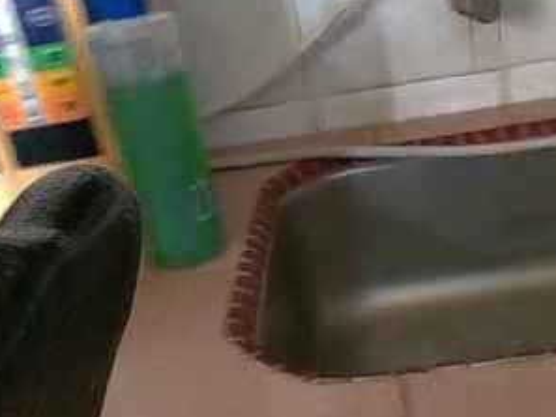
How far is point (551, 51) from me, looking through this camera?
Point (551, 51) sits about 702 millimeters away.
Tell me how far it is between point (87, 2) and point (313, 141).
The distance is about 268 millimeters.
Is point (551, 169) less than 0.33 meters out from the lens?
no
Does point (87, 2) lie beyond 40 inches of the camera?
no
